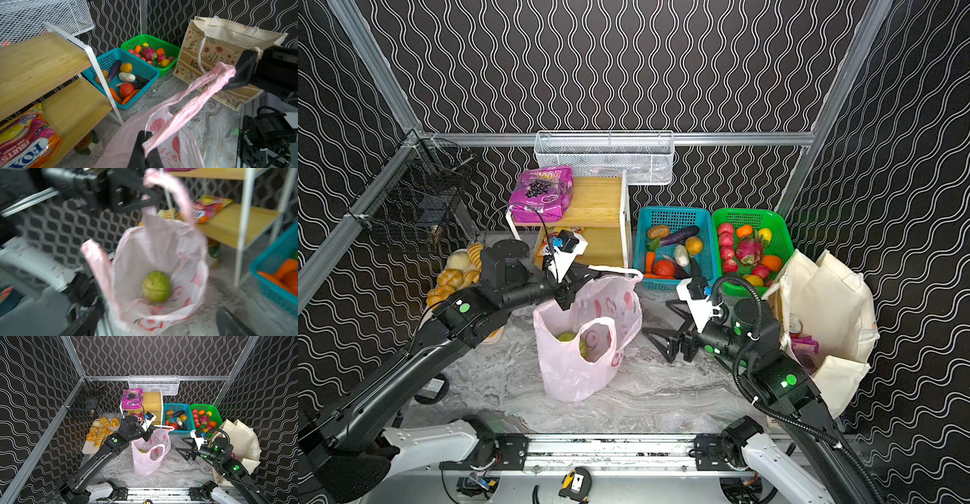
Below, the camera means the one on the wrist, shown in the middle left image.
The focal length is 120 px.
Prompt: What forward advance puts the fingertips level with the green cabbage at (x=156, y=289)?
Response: 21.8 cm.

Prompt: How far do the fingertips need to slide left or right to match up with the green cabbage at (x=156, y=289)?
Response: Right 0.2 cm.

